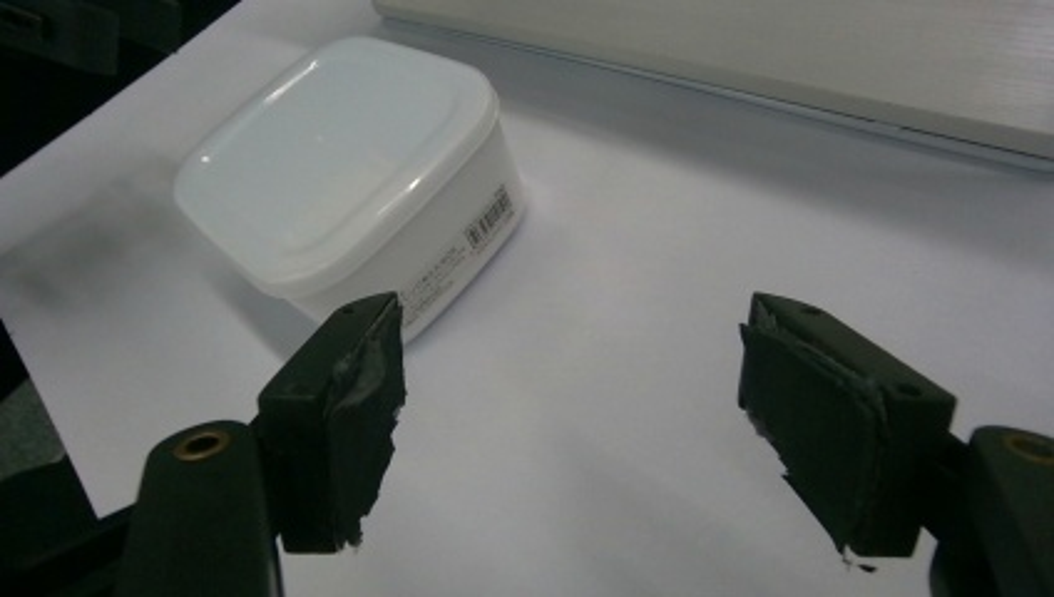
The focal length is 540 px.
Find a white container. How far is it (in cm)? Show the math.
Location: (349, 187)
Edges: (260, 287), (477, 71)
Size in pixels = √((477 - 260)² + (287 - 71)²) = 306 px
True size ≈ 11.0 cm
Distance = focal length · true size / size in pixels = 540 · 11.0 / 306 = 19.4 cm
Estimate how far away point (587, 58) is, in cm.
28.9
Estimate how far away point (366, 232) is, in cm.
17.5
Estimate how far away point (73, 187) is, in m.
0.38
